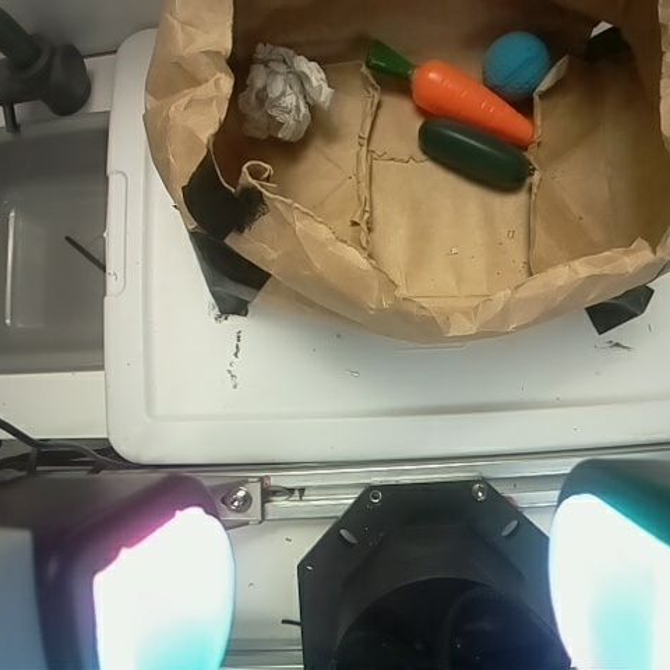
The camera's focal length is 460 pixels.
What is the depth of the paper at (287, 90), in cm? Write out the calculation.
Real size ≈ 5.1 cm
Edges: (269, 137), (301, 54)
Size in the image = √((301 - 269)² + (137 - 54)²) = 89 px
Depth = focal length × real size / size in the image = 460 × 5.1 / 89 = 26.4 cm
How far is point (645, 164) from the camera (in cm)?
27.2
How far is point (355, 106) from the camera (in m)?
0.29
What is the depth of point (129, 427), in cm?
28.9
